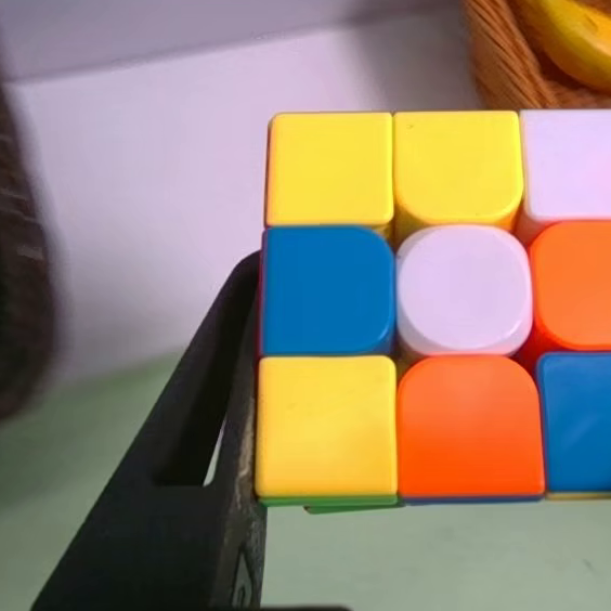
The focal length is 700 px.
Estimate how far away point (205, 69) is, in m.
0.382
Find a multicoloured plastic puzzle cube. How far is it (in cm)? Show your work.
Location: (465, 291)
Endpoints: (466, 111), (470, 500)
Size in pixels = √((470 − 466)² + (500 − 111)²) = 389 px
Physical size ≈ 5.6 cm
Distance from the camera = focal length × physical size ÷ size in pixels = 700 × 5.6 ÷ 389 = 10.1 cm
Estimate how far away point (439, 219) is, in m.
0.101
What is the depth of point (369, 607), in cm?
29.7
